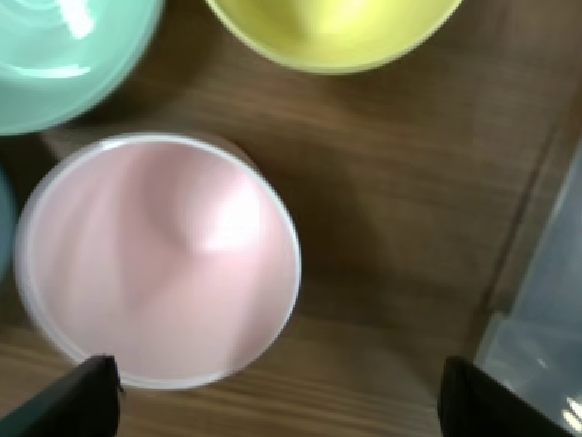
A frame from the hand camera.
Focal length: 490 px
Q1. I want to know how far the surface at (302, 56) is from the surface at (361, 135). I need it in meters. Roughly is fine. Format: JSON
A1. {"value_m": 0.08}

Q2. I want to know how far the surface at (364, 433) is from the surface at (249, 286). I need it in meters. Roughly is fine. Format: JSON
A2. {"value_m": 0.13}

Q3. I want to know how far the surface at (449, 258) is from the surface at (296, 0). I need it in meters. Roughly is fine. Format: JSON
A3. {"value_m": 0.13}

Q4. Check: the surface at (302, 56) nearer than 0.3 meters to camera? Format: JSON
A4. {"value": true}

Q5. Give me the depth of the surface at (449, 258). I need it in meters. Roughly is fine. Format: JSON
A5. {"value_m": 0.23}

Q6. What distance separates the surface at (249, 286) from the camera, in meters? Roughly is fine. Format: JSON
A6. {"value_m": 0.18}

